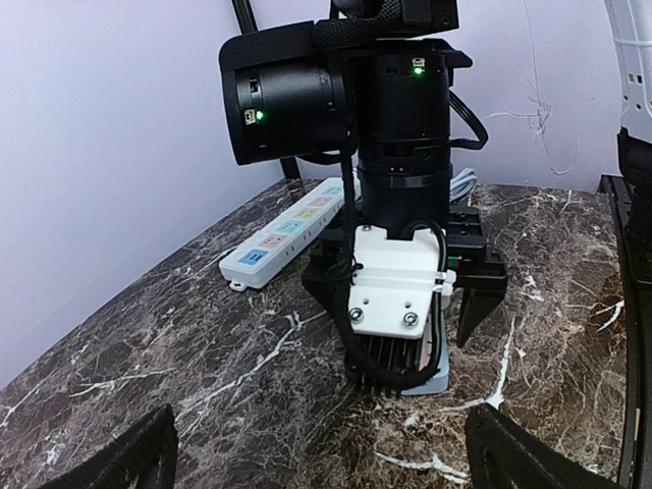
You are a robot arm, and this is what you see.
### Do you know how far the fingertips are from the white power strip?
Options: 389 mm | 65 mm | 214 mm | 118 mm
389 mm

